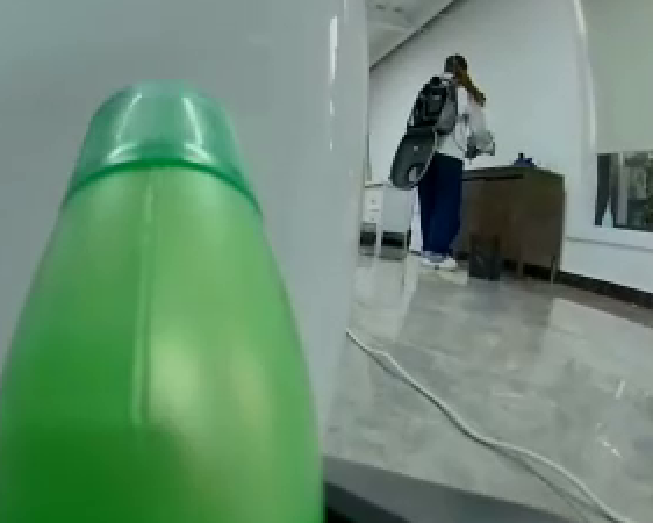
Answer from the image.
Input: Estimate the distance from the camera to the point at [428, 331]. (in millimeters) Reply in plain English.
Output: The range from the camera to the point at [428, 331] is 1019 mm.
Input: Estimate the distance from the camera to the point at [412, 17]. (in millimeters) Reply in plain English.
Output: The range from the camera to the point at [412, 17] is 4175 mm.
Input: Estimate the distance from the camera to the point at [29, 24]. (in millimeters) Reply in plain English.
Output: The range from the camera to the point at [29, 24] is 154 mm.
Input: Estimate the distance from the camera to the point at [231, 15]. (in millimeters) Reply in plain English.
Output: The range from the camera to the point at [231, 15] is 205 mm.
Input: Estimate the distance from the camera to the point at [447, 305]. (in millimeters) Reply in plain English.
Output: The range from the camera to the point at [447, 305] is 1424 mm.
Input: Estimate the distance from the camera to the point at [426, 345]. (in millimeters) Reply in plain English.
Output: The range from the camera to the point at [426, 345] is 885 mm.
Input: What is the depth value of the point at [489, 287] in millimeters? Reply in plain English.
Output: From where the picture was taken, the point at [489, 287] is about 2131 mm away.
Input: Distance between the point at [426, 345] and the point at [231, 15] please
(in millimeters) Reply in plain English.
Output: From the point at [426, 345] to the point at [231, 15] it is 821 mm.
